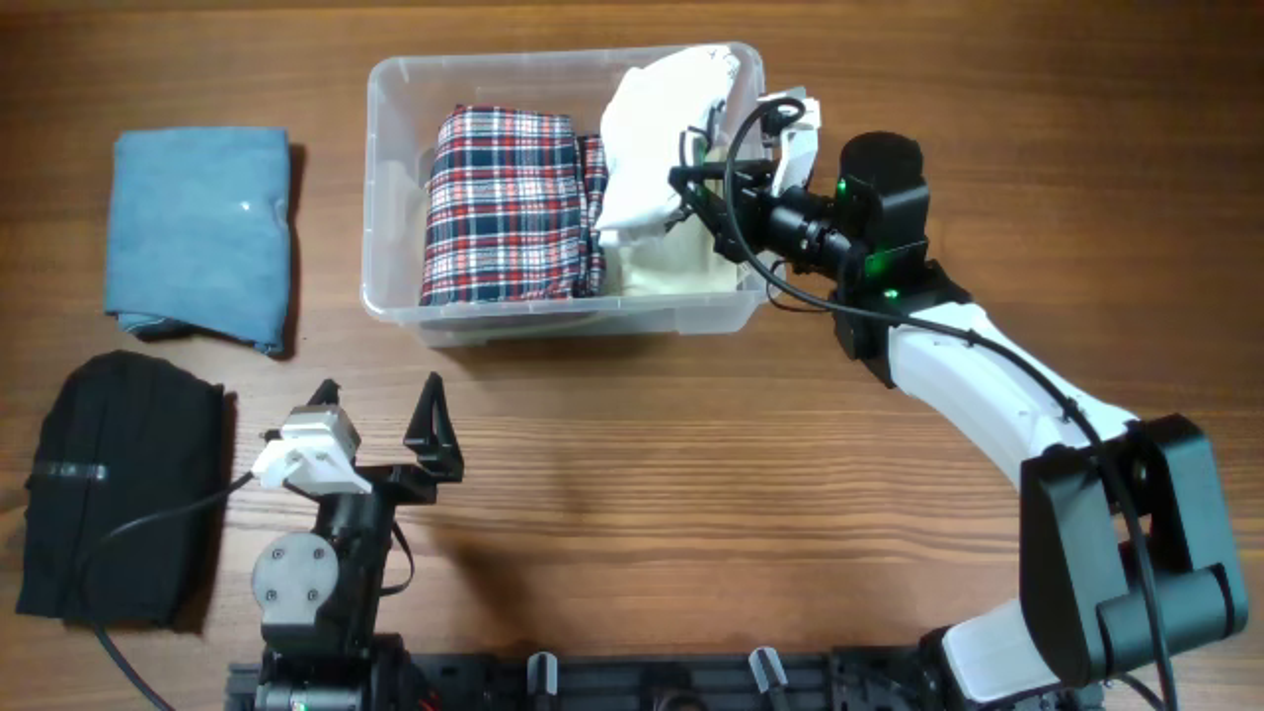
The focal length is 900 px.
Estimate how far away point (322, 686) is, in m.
0.62
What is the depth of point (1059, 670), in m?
0.48
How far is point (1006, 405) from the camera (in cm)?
51.5
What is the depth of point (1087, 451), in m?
0.47
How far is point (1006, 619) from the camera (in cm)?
57.7
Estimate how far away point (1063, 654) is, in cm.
47.0
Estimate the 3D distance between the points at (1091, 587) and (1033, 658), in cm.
12.7
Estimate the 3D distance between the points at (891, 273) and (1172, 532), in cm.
26.1
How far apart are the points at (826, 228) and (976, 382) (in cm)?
20.3
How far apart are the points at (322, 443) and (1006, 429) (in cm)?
53.6
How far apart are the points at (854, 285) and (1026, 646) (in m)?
0.27
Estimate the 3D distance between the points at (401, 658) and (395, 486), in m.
0.14
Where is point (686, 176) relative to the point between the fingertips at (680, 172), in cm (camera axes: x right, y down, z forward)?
0.4, 0.6, -1.4
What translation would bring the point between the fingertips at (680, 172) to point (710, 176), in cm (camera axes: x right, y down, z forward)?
2.3, 1.0, -3.5
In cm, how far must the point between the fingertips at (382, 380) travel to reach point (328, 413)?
5.6
